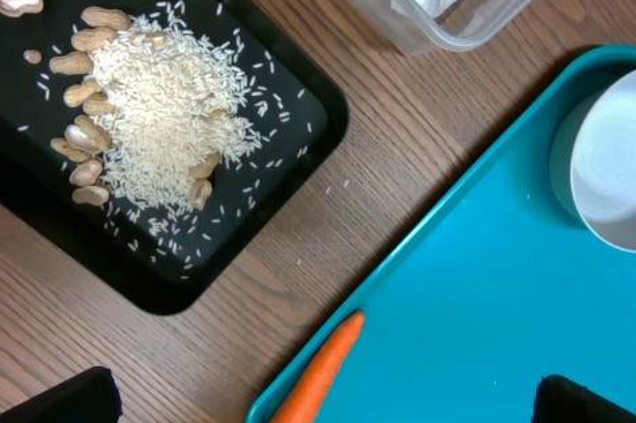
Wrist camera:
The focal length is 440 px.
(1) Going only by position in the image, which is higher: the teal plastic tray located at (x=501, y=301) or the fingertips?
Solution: the teal plastic tray located at (x=501, y=301)
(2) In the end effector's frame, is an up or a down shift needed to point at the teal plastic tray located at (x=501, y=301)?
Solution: down
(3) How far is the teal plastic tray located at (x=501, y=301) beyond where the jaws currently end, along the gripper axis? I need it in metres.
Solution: ~0.212 m
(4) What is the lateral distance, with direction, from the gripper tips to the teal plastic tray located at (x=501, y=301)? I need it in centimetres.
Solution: 13.6 cm right
